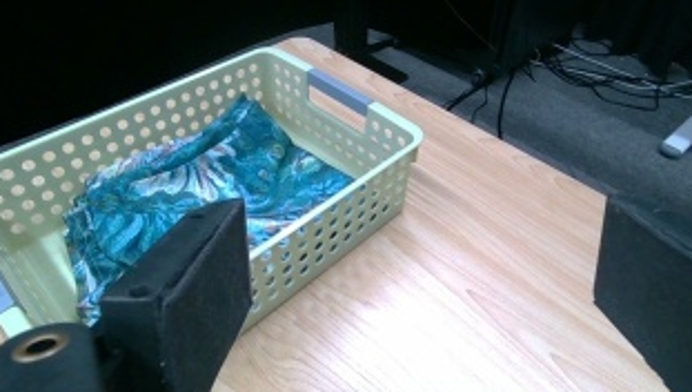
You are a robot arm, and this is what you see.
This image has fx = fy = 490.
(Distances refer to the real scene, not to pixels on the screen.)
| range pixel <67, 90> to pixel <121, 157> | 109 cm. |
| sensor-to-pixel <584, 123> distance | 161 cm. |
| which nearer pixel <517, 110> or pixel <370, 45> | Pixel <517, 110>. |
